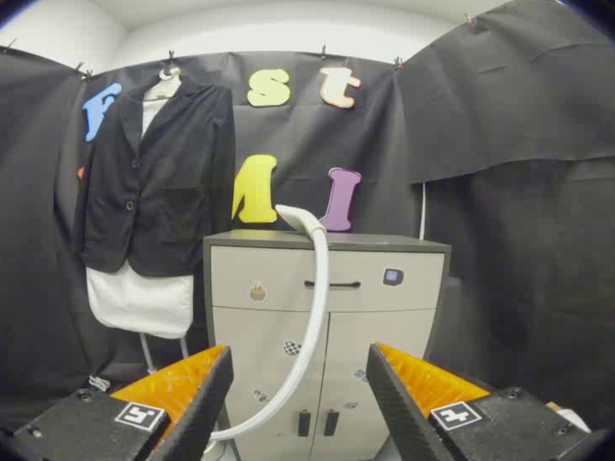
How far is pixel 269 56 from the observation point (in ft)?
3.75

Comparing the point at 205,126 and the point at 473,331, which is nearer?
the point at 205,126

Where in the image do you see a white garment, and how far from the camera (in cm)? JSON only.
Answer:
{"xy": [138, 303], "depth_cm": 55.6}

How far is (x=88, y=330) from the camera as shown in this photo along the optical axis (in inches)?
38.00

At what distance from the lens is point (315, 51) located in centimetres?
117.0

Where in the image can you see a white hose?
(315, 305)

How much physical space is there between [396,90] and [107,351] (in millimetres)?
2264

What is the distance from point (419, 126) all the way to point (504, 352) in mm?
1073

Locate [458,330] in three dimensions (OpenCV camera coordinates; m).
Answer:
(0.591, 0.438, 0.860)

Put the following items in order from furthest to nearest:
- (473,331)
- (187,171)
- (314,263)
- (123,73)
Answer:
1. (123,73)
2. (473,331)
3. (187,171)
4. (314,263)

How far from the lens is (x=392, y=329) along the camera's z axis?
560mm

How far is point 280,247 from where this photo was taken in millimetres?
534

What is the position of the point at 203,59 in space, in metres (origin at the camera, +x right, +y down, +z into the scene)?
(-0.559, -1.084, 1.100)

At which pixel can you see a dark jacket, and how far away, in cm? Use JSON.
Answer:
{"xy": [153, 179], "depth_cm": 59.7}

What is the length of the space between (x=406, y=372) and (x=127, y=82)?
1700mm

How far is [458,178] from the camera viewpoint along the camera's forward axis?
2.926 feet

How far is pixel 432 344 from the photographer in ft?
1.86

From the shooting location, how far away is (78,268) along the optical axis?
3.196 ft

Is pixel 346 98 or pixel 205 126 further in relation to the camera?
pixel 346 98

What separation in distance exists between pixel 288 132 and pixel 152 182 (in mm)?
715

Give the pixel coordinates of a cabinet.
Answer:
(388, 339)
